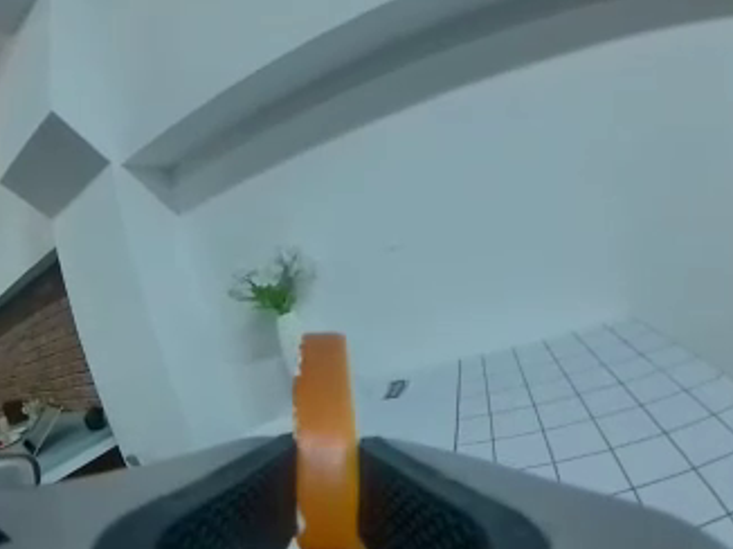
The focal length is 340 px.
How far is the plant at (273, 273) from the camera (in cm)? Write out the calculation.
Real size ≈ 14.6 cm
Endpoints: (259, 307), (284, 250)
Size in the image = √((284 − 259)² + (307 − 250)²) = 62 px
Depth = focal length × real size / size in the image = 340 × 14.6 / 62 = 80.1 cm
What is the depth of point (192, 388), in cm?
83.6
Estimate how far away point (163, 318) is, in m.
0.829
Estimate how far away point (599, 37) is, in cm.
54.1
